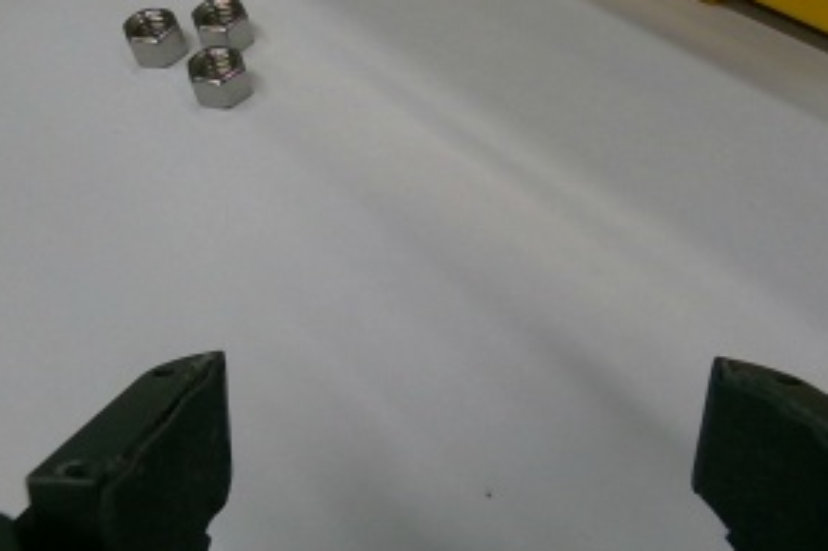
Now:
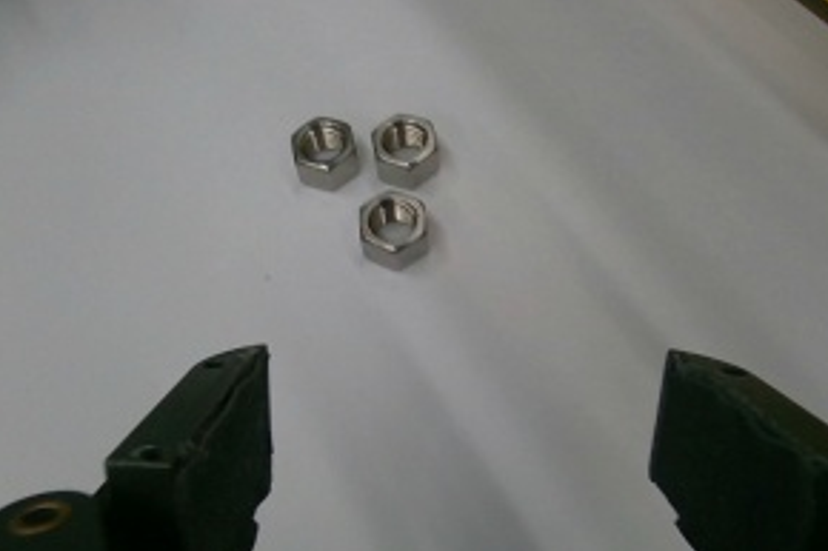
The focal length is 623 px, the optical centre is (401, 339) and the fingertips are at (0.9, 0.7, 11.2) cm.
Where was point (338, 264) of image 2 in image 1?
[177, 113]
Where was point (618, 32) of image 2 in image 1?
out of view
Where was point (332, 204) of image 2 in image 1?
[165, 76]
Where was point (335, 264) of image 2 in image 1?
[174, 114]
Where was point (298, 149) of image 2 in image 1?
[130, 33]
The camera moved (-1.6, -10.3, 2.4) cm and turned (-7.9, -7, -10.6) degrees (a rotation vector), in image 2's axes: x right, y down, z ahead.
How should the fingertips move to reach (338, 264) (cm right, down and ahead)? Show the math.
In image 1: (177, 113)
Lens distortion: small
With the camera's turn undone = (177, 113) rotated by (7.9, 7, 10.6) degrees = (302, -13)
Shift in y = -13 - 264 = -277 px
Pixels from centre = -13 - 339 = -352 px
Depth = (focal length · move down - pixels from centre · move ahead) / shift = (623 · (-10.3) - (-352) · 2.4) / (-277) = (-6416.9 - (-844.8)) / (-277) = -5572.1 / (-277) = 20.1 cm
Right of the camera = (x - centre x) · depth / focal length = (338 - 401) · 20.1 / 623 = -2.0 cm
Down from the camera = (y - centre y) · depth / focal length = (264 - 339) · 20.1 / 623 = -2.4 cm
From the fingertips = (right, down, depth) - fingertips = (-2.0, -2.4, 20.1) - (0.9, 0.7, 11.2) = (-2.9, -3.1, 8.9) cm
If I closed now, would that point be between the fingertips? no
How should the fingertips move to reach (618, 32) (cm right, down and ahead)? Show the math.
In image 1: out of view, so can't triangulate
Depth ≈ 23.0 cm
Right of the camera = (x - centre x) · depth / focal length = (618 - 401) · 23.0 / 623 = 8.0 cm
Down from the camera = (y - centre y) · depth / focal length = (32 - 339) · 23.0 / 623 = -11.3 cm
From the fingertips = (right, down, depth) - fingertips = (8.0, -11.3, 23.0) - (0.9, 0.7, 11.2) = (7.1, -12.0, 11.8) cm
If I closed now, would that point be between the fingertips? no
